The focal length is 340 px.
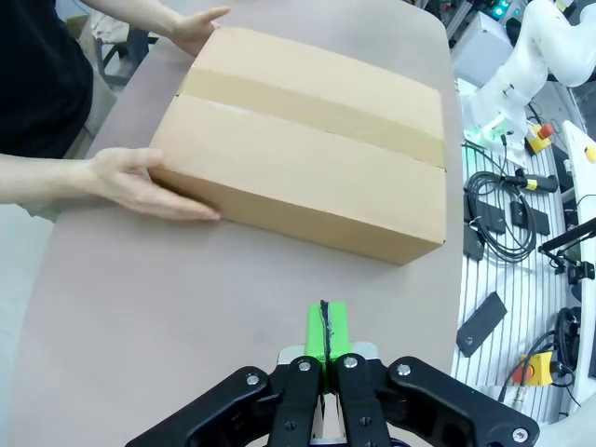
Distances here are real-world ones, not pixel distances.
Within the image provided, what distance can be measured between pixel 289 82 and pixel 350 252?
0.24 metres

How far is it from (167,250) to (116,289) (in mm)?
84

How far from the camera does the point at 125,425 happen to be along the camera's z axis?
324mm

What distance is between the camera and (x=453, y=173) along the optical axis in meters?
0.55

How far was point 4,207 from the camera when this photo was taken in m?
1.15

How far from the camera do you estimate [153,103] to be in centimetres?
47.6

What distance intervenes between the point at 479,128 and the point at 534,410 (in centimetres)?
73.9

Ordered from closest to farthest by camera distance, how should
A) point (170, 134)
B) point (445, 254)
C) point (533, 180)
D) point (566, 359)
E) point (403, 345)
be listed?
1. point (170, 134)
2. point (403, 345)
3. point (445, 254)
4. point (566, 359)
5. point (533, 180)

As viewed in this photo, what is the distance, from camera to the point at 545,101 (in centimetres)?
237.9

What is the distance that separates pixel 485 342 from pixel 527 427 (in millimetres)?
677

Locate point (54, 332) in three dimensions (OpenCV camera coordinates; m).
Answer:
(-0.311, 0.136, 0.341)

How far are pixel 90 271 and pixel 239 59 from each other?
0.34 m

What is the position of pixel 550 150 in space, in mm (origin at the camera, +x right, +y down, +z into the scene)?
(857, -258, 882)

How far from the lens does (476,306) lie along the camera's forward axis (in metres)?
0.64

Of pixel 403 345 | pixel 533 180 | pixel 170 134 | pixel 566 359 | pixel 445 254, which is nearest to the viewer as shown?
pixel 170 134

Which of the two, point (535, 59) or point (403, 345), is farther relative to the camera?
point (535, 59)

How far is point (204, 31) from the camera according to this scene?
17.61 inches

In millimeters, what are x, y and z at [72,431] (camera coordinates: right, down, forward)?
(-284, 260, 302)

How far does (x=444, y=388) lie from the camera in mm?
86

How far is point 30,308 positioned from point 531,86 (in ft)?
3.46

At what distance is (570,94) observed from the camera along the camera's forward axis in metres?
2.61

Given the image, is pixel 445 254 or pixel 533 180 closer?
pixel 445 254

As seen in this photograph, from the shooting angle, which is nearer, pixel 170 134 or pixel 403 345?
pixel 170 134
